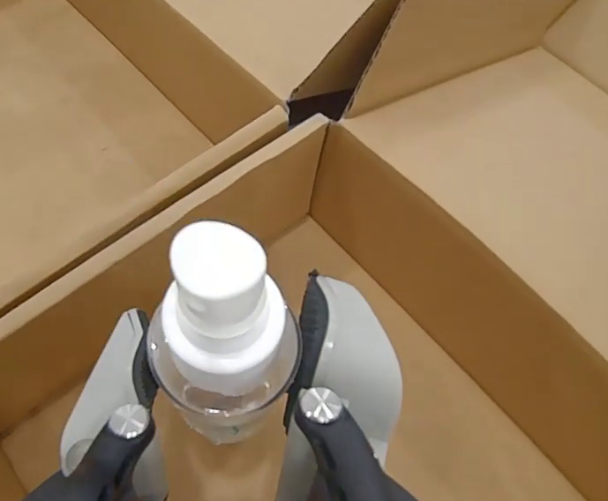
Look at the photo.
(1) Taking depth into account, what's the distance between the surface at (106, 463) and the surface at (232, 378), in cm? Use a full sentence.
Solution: Between the surface at (106, 463) and the surface at (232, 378), the distance is 3.0 centimeters.
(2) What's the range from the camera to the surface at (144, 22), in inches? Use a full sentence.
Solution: The distance between the lens and the surface at (144, 22) is 9.9 inches.
